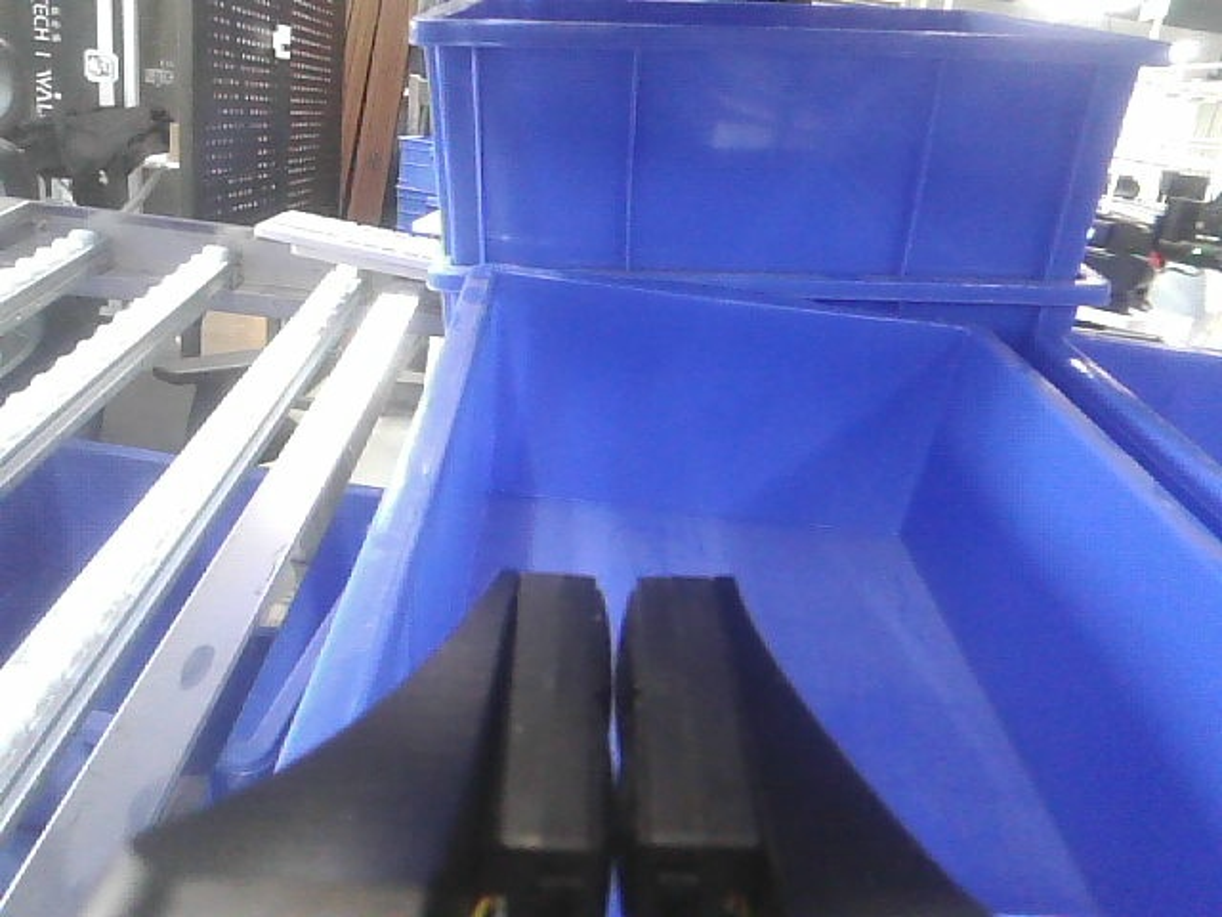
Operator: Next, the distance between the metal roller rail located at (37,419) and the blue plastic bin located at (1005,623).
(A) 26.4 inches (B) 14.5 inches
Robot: A
